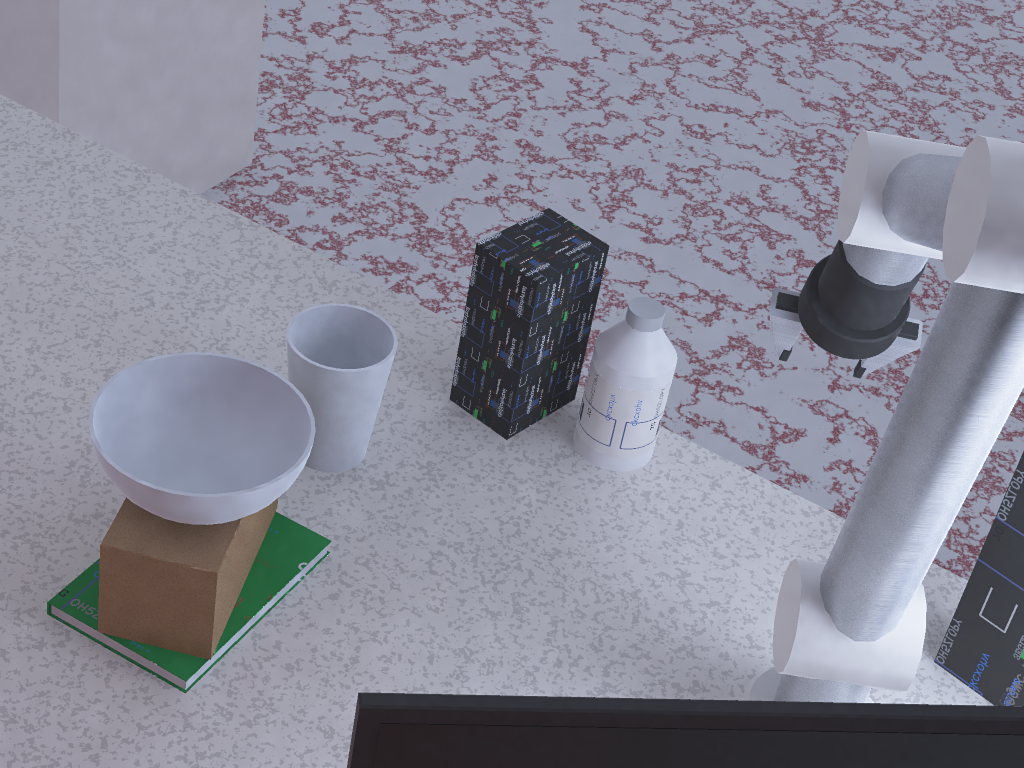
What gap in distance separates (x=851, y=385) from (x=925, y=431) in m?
2.10

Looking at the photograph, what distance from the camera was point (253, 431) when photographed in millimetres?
1353

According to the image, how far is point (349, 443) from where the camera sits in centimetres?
148.8

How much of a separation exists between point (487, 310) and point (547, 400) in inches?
4.35

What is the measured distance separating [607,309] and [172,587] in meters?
2.01

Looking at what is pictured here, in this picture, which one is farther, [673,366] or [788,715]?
[673,366]

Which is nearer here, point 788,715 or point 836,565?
point 788,715

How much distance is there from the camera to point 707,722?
28.92 inches

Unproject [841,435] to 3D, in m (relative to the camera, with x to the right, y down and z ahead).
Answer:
(0.537, 0.084, 3.057)

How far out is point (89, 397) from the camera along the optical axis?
1.53 m

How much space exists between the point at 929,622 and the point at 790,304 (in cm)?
27.8

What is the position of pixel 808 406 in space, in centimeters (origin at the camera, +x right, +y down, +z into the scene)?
(49.1, 3.7, 310.4)

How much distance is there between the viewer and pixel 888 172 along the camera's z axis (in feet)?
4.11

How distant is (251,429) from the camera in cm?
135.4

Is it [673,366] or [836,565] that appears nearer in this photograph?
[836,565]

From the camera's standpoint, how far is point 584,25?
4.05 meters

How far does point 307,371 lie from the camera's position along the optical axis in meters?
1.44
